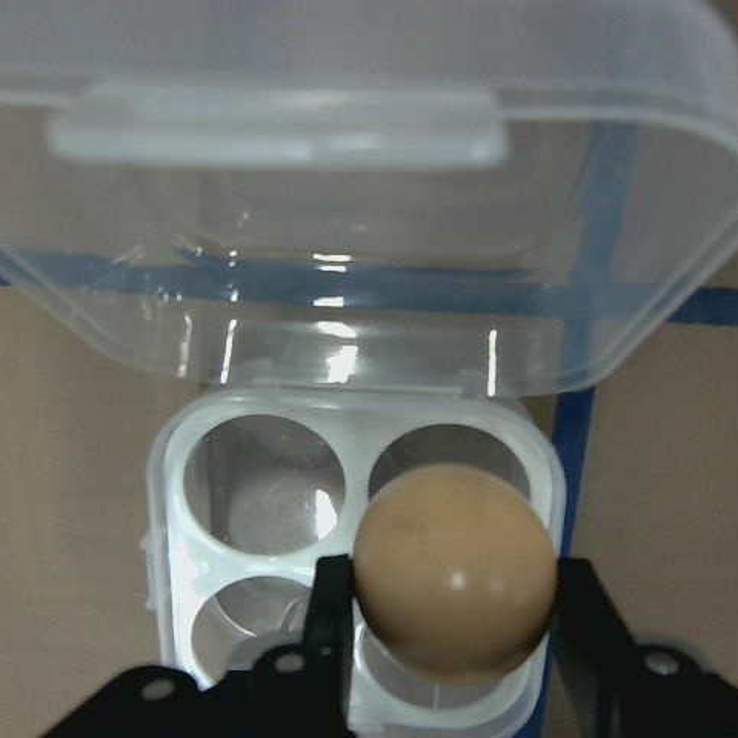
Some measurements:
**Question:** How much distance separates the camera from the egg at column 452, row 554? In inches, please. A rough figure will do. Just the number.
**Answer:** 5

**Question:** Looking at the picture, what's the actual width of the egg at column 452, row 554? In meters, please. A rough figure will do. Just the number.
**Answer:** 0.04

